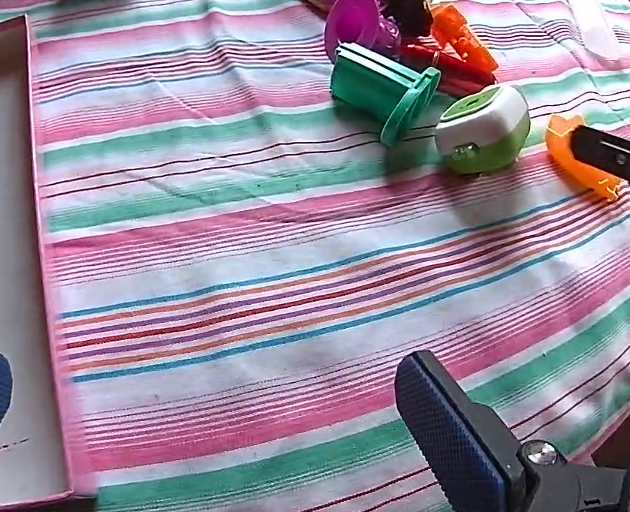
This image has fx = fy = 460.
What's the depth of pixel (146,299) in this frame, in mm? about 194 millimetres
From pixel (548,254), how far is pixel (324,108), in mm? about 163 millimetres
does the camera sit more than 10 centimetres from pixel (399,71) yep
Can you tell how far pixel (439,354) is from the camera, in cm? about 20.7 centimetres
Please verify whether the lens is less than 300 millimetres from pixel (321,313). yep
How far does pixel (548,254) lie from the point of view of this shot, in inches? about 9.7 inches
